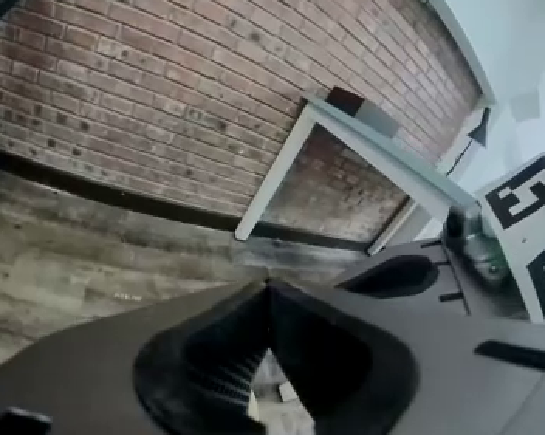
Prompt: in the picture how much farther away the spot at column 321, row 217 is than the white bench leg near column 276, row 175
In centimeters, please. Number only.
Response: 35.1

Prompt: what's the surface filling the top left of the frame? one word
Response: wall

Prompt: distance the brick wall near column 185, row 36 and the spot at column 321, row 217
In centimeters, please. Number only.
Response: 112.1

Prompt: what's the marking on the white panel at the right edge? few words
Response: black blocky square pattern

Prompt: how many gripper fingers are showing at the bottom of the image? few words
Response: two fingers

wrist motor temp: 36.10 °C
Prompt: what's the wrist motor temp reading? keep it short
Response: 36.10 °C

